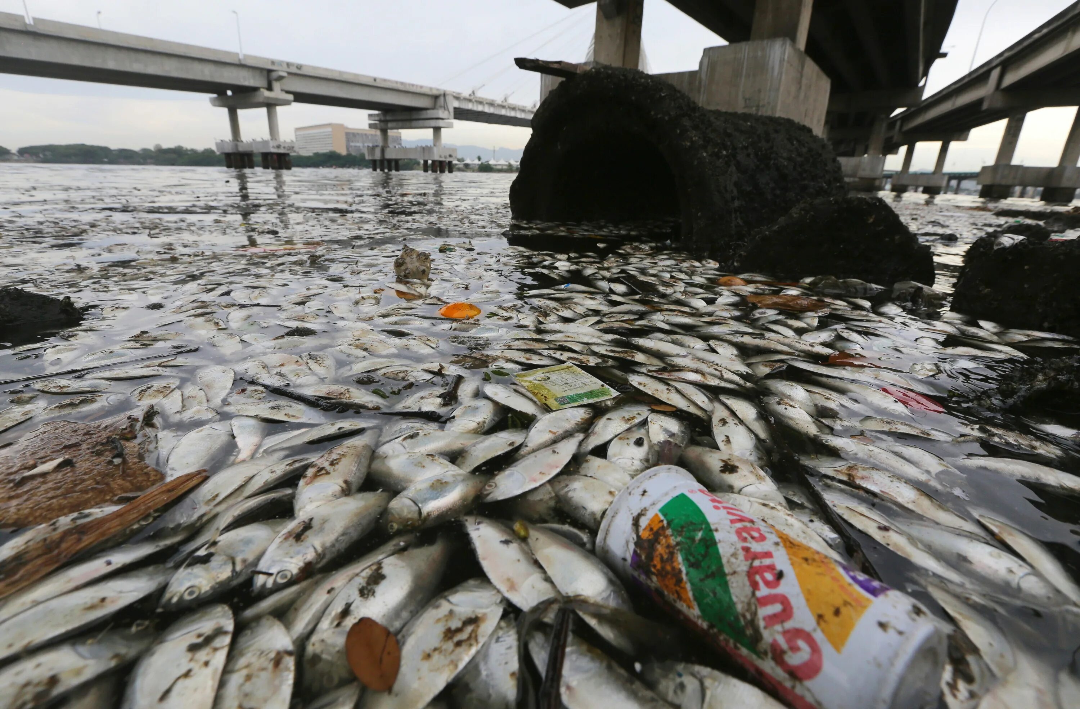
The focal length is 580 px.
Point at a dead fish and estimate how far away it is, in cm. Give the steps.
Pixel: (376, 603)
Endpoints: (304, 673), (445, 539)
Span in pixels = √((445 − 304)² + (673 − 539)²) = 195 px
Actual span ≈ 12.0 cm
Depth = focal length × actual span ÷ span in pixels = 580 × 12.0 ÷ 195 = 35.7 cm
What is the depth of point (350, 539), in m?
0.391
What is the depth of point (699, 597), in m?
0.342
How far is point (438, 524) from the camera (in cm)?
40.1
